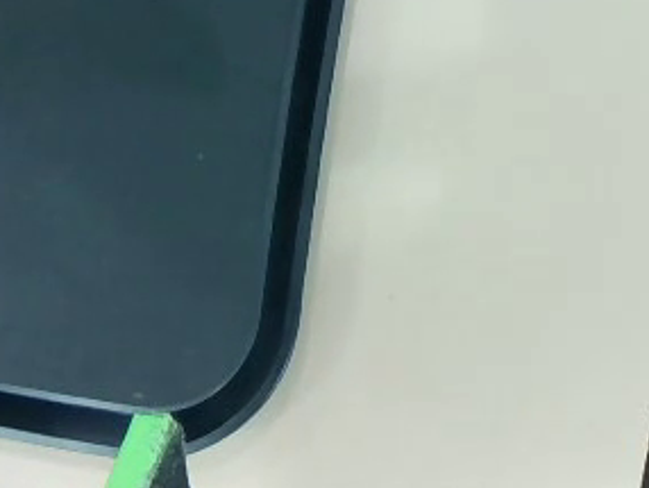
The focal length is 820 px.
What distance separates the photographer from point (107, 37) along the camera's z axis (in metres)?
0.304

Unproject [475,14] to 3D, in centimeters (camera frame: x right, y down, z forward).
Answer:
(5.9, -9.2, 31.6)

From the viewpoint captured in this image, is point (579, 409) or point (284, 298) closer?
point (284, 298)

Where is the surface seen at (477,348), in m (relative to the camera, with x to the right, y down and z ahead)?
(0.061, 0.042, 0.325)

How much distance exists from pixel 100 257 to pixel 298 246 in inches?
3.01

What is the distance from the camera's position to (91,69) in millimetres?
304

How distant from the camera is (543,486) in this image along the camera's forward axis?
330 millimetres

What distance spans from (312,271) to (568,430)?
0.415 feet

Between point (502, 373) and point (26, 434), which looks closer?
point (26, 434)

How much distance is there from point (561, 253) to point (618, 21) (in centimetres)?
10.1

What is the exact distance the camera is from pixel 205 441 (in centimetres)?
30.4

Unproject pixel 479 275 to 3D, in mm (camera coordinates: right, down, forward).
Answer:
(61, 13, 323)

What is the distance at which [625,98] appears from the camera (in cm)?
32.2

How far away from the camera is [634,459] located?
0.332m

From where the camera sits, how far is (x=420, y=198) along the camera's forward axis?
32.0 cm

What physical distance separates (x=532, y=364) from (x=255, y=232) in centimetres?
12.4

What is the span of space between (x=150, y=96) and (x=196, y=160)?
0.030m

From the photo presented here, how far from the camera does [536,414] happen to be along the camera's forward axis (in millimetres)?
328

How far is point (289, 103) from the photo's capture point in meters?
0.309

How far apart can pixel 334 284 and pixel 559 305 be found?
3.62 inches

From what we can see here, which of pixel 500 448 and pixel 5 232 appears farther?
pixel 500 448
